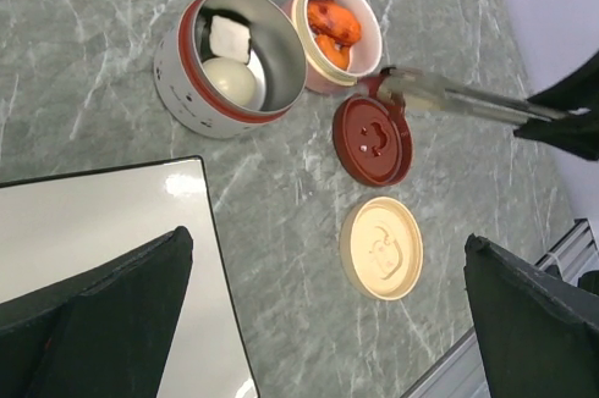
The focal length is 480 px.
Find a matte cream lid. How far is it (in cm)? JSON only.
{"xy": [383, 248], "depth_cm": 55.9}
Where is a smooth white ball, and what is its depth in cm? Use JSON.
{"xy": [232, 81], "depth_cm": 40.6}
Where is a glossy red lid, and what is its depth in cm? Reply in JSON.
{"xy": [372, 141], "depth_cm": 57.5}
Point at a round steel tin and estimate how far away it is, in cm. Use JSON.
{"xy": [176, 75], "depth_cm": 37.6}
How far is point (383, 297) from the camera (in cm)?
53.4
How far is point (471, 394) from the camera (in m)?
0.627
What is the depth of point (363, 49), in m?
0.552
